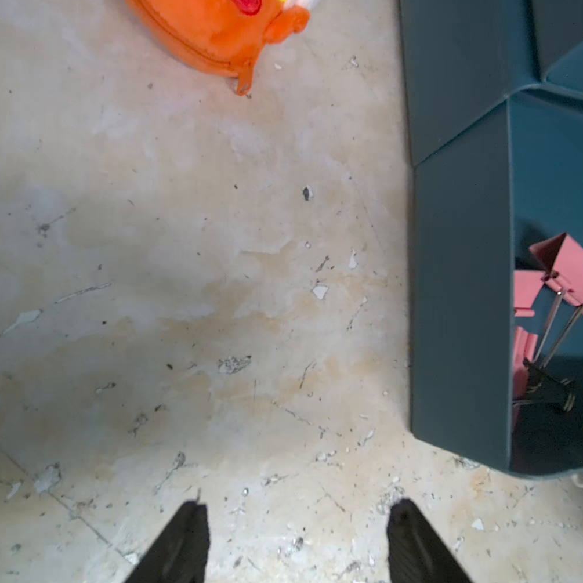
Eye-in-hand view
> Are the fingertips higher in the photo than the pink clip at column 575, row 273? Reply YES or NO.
NO
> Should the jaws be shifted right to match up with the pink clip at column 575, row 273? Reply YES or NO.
YES
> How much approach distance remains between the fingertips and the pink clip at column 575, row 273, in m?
0.137 m
